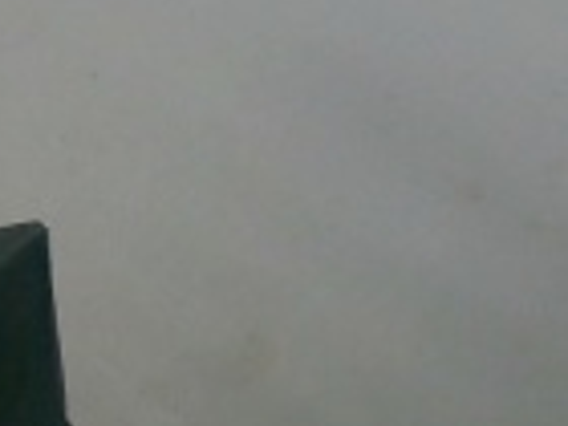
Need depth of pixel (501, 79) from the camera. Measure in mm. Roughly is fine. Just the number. 168
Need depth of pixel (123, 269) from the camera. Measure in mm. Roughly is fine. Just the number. 164
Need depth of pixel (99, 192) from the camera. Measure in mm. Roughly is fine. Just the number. 173
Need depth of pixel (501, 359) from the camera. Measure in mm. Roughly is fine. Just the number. 143
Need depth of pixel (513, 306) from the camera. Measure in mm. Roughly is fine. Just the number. 147
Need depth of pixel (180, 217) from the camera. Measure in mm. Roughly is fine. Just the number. 167
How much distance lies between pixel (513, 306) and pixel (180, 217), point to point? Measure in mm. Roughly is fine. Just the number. 63
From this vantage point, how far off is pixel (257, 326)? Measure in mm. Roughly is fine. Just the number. 154
